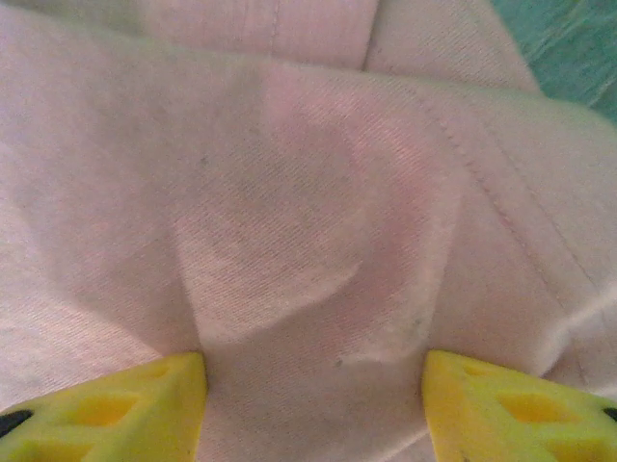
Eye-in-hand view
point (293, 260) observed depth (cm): 9
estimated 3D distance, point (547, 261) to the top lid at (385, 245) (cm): not in view
